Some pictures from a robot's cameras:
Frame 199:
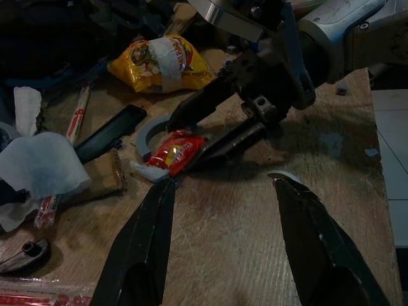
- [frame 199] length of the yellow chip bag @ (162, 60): 4.4 inches.
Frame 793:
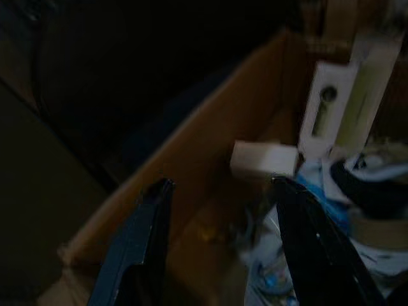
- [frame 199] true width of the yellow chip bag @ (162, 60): 2.5 inches.
